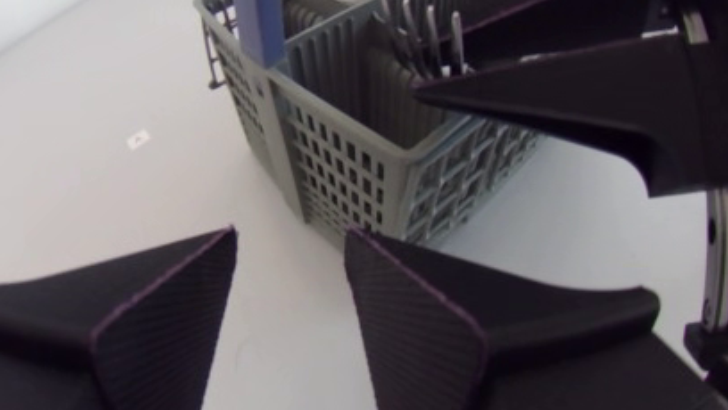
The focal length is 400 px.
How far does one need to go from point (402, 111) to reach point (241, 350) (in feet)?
0.479

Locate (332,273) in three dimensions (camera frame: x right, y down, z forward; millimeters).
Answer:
(-17, 38, 223)

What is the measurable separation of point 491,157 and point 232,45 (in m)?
0.125

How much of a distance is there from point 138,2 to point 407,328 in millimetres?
531

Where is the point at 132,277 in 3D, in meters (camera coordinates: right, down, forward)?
(-0.039, 0.014, 0.061)

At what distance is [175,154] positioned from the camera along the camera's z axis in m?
0.270

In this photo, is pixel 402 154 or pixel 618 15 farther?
pixel 402 154

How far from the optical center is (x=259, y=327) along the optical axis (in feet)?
0.671

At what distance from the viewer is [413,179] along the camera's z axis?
12.5 cm

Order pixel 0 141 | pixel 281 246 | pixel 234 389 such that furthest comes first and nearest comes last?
1. pixel 0 141
2. pixel 281 246
3. pixel 234 389

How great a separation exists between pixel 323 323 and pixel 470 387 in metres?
0.169

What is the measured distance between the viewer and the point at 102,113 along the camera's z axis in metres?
0.298

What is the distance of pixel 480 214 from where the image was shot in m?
0.242

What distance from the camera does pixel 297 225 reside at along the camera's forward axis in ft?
0.786

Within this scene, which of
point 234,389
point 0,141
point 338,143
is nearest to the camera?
point 338,143

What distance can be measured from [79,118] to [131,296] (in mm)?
340

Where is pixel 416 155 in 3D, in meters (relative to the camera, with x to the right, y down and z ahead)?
(0.016, -0.014, 0.118)

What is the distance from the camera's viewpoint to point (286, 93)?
0.460ft

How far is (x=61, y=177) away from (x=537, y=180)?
356mm

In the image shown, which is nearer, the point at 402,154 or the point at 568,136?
the point at 568,136

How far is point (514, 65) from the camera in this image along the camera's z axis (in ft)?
0.298

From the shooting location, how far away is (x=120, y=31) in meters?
0.374

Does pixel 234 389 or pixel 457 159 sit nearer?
pixel 457 159
